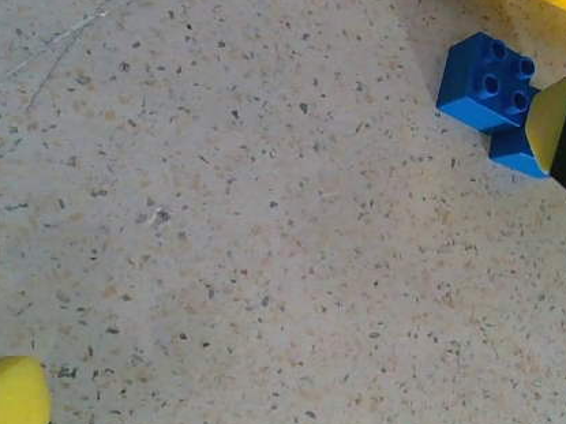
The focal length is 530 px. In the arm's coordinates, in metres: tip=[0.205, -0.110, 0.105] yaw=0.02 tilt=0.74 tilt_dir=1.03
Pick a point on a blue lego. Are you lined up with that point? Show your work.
Blue lego: pixel (484, 90)
Where the gripper would land if lowered straight down: (186, 327)
Offset right in the image ≈ 0.112 m
Offset up in the image ≈ 0.091 m
Image right, in the arm's axes = (cos(yaw), sin(yaw)) = (cos(0.02), sin(0.02)) = (1.000, 0.020)
Image up, in the arm's axes = (-sin(yaw), cos(yaw)) = (-0.020, 1.000)
Move = offset right · image right + offset up · image up = 0.112 · (1.000, 0.020) + 0.091 · (-0.020, 1.000) = (0.110, 0.093) m
Goal = tip + move = (0.205, -0.110) + (0.110, 0.093) = (0.315, -0.017) m
Distance to move = √(0.110² + 0.093²) = 0.144 m
Lined up (within 0.02 m)? 0.144 ≥ 0.02, so no
